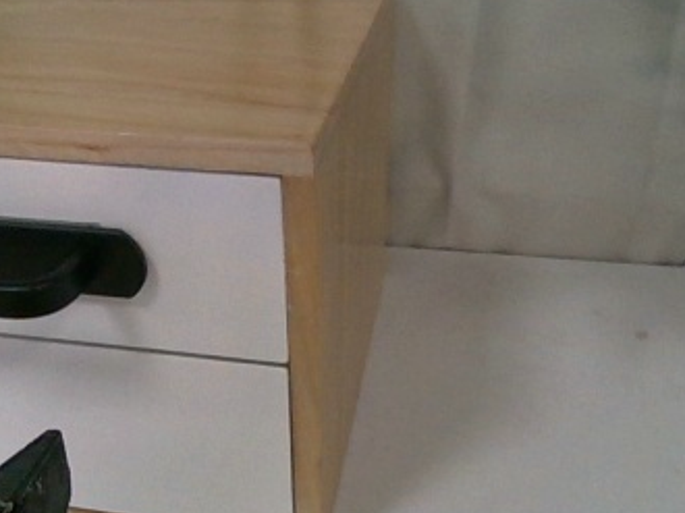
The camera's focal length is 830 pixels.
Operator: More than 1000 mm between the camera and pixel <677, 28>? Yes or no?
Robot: no
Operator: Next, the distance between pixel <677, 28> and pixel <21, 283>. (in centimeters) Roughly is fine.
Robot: 42 cm
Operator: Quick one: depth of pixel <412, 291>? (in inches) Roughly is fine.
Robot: 23 in
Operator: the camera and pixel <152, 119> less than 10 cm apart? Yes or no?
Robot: no
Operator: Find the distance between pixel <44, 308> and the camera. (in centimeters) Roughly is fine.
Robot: 28 cm
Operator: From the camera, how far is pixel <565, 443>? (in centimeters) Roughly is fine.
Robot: 45 cm
